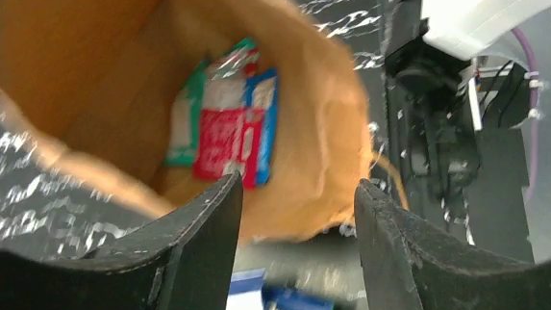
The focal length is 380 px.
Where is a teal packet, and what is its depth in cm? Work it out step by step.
Pixel: (187, 105)
Endpoints: (180, 165), (192, 74)
Span in the image = √((192 − 180)² + (165 − 74)²) = 92 px
Actual span ≈ 12.0 cm
Distance = focal length × actual span / span in the image = 380 × 12.0 / 92 = 49.6 cm
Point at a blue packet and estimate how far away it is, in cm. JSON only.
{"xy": [262, 86], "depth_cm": 43.8}
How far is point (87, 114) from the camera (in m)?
0.449
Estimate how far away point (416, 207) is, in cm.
40.3
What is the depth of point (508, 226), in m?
0.370
